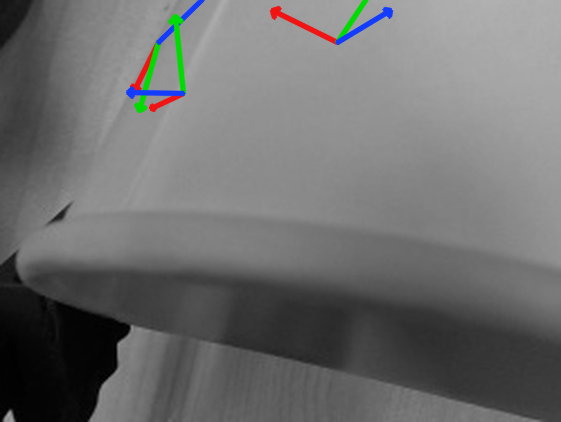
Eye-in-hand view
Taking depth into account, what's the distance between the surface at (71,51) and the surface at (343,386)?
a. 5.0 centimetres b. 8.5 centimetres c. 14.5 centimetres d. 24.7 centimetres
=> c
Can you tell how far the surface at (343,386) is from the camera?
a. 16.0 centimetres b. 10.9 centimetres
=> a
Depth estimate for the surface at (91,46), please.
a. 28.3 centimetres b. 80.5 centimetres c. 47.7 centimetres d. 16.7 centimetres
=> d
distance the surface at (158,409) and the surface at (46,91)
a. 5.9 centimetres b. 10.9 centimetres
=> b
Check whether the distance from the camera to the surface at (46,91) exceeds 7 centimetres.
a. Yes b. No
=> a
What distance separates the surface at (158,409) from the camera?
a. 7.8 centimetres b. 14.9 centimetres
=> b
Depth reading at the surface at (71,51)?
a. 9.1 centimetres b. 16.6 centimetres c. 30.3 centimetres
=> b
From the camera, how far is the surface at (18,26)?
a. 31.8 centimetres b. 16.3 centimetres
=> b
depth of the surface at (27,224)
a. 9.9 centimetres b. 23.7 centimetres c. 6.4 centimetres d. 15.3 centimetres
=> d
